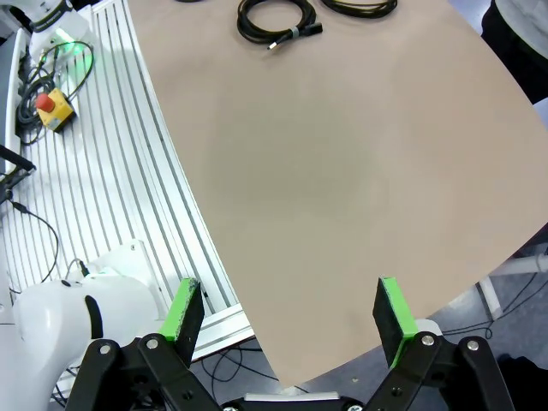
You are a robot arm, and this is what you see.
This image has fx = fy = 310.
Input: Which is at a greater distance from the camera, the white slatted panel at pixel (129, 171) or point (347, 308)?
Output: The farther one is the white slatted panel at pixel (129, 171).
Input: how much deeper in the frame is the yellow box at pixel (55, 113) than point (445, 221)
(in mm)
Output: It's 197mm farther away.
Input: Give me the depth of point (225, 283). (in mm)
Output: Maybe 517mm.
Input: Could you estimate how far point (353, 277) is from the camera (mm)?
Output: I'd estimate 365mm.
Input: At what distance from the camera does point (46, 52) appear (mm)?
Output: About 613mm.
